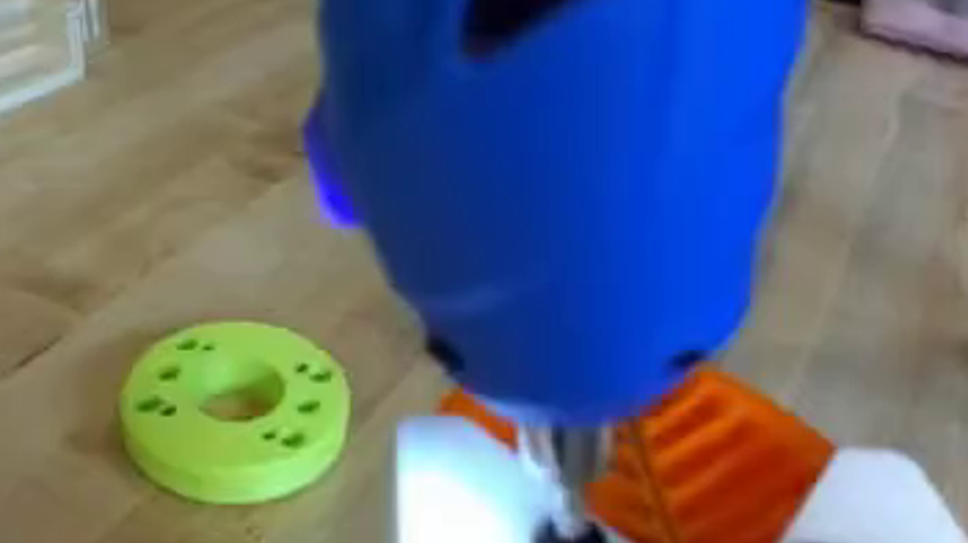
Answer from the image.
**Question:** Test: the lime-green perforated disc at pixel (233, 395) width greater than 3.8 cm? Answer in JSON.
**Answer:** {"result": true}

